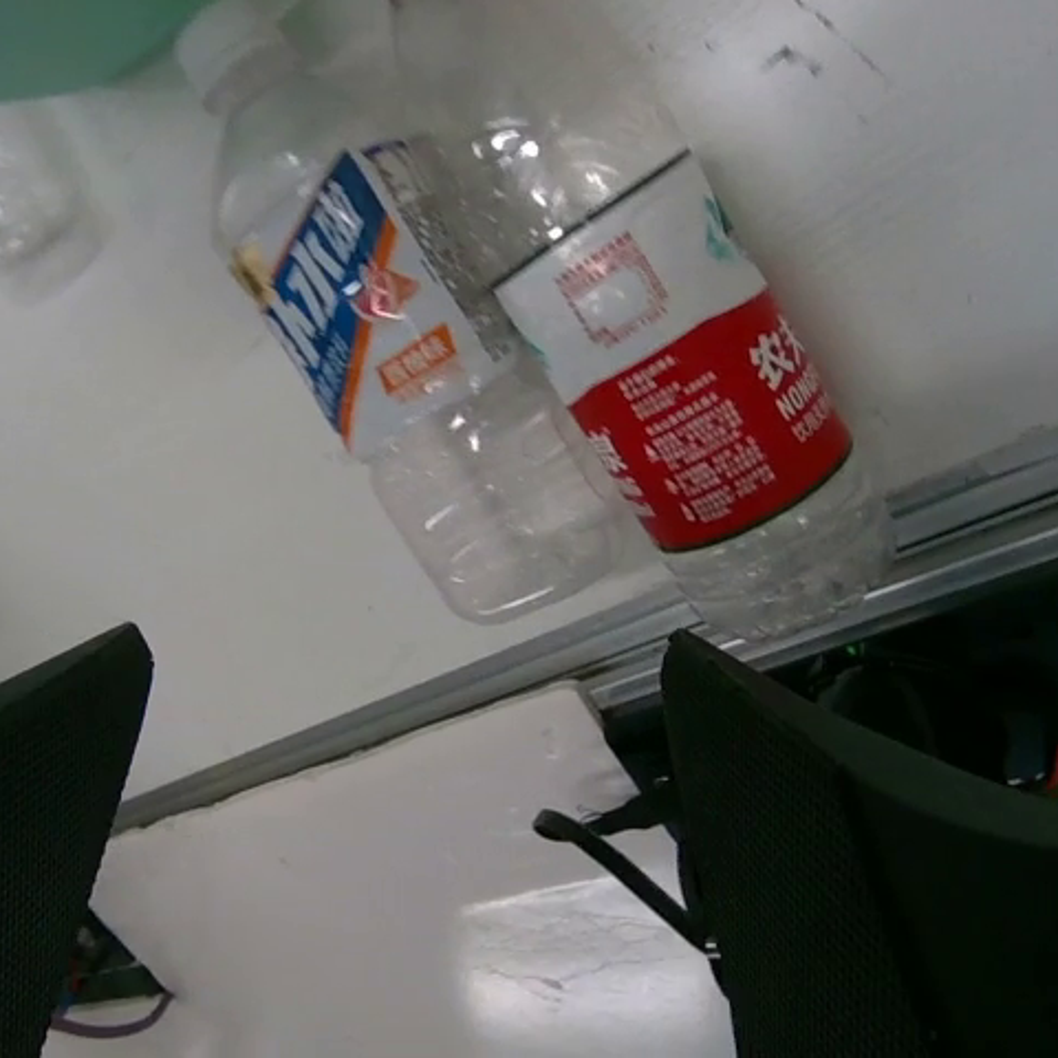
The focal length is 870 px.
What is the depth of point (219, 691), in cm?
43.4
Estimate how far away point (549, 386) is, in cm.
26.6
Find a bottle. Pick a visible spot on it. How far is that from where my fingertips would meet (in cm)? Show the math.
Where the fingertips would meet: at (402, 638), depth: about 14.9 cm
Bottle: at (329, 232), depth: about 23.0 cm
Forward = object depth - fingertip depth = 23.0 - 14.9 = 8.1 cm
Right of the fingertips: about -2.3 cm
Down from the fingertips: about -9.9 cm
Total distance = sqrt(forward^2 + right^2 + down^2) = sqrt(8.1^2 + (-2.3)^2 + (-9.9)^2) = 13.0 cm
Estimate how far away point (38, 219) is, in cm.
34.0
